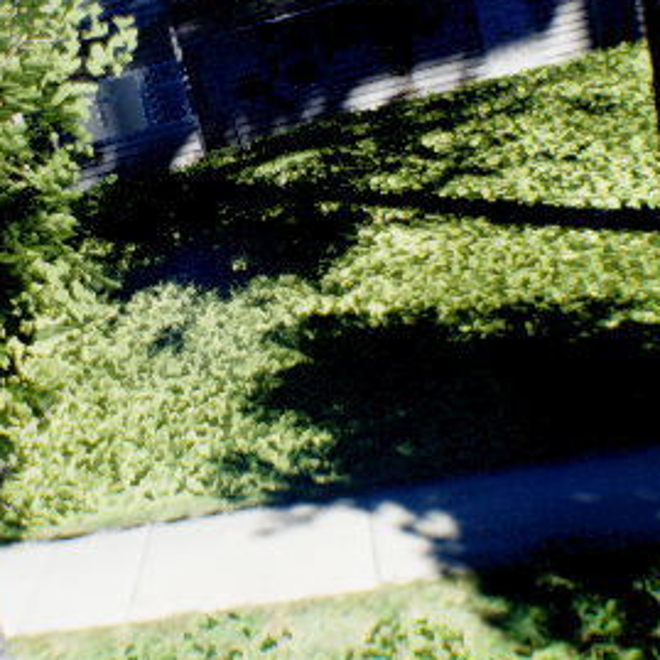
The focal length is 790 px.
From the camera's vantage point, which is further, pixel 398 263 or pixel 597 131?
pixel 597 131

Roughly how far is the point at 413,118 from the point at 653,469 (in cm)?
1240

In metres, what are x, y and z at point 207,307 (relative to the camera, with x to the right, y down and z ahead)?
(-1.69, -0.33, 10.58)

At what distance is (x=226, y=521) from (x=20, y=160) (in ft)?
12.0

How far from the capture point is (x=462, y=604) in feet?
17.8

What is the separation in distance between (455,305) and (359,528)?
382cm

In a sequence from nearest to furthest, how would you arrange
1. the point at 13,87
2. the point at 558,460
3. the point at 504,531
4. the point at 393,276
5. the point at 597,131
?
the point at 13,87 → the point at 504,531 → the point at 558,460 → the point at 393,276 → the point at 597,131

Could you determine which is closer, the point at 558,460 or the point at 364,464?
the point at 558,460

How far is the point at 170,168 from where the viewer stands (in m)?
19.2

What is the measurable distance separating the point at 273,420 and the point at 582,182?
20.9ft

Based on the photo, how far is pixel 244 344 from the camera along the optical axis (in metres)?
9.48

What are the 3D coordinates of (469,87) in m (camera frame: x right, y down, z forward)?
(3.25, -5.89, 19.02)

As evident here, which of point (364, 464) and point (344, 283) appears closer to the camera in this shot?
point (364, 464)

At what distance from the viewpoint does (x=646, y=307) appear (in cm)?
857

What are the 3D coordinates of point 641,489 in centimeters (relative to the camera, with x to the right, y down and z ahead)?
(203, 100, 620)

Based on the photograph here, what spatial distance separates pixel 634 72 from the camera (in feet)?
55.2

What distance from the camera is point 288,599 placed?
225 inches

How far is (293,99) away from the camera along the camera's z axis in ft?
65.0

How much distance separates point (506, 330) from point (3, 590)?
5.37 meters

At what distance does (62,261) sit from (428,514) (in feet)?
10.7

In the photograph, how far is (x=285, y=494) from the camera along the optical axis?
688 cm

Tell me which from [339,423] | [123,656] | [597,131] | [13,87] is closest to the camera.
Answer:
[13,87]

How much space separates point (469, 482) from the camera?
6623mm
